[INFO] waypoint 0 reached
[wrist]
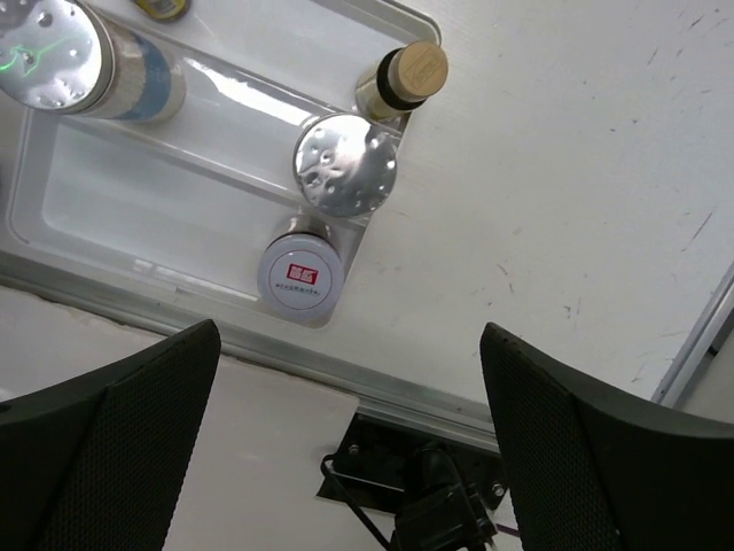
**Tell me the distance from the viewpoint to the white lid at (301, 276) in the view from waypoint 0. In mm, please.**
317

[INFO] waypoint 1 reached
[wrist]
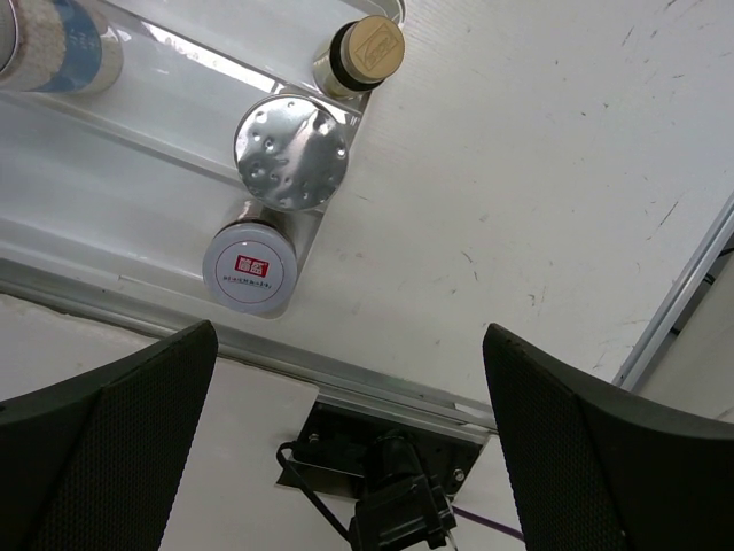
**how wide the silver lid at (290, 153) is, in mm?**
55

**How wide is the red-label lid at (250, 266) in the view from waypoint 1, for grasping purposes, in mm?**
60

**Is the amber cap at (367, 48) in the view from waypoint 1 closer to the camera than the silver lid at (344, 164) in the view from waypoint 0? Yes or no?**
Yes

